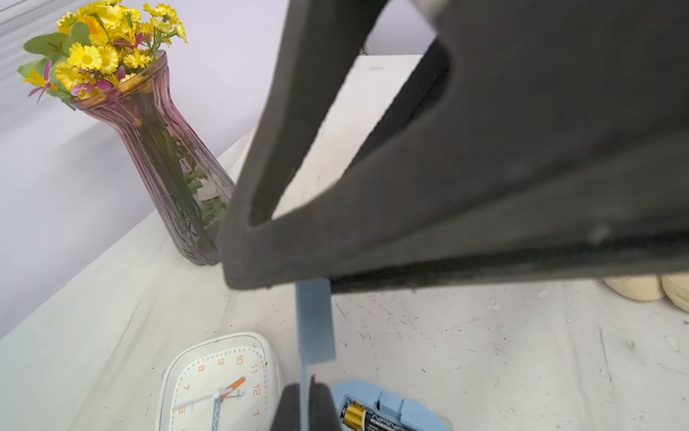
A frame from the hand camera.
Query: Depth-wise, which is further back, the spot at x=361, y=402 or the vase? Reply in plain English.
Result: It's the vase.
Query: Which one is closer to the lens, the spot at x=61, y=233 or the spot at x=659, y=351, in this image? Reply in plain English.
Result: the spot at x=659, y=351
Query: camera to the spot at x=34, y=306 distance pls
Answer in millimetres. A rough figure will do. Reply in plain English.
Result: Somewhere near 470 millimetres.
